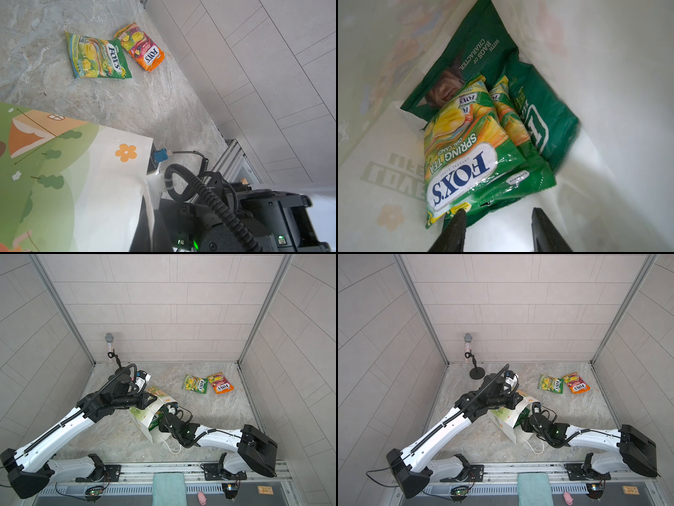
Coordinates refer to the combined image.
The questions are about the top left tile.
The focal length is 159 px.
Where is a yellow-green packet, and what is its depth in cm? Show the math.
Location: (98, 56)
Opposite edges: (69, 54), (124, 56)
Span in the image = √((124 - 69)² + (56 - 54)²) = 55 px
Physical span ≈ 15.9 cm
Distance from the camera = focal length · physical span / span in the image = 159 · 15.9 / 55 = 46.0 cm
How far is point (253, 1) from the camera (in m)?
0.48
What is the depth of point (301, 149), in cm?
55.0
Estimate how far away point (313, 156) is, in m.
0.54
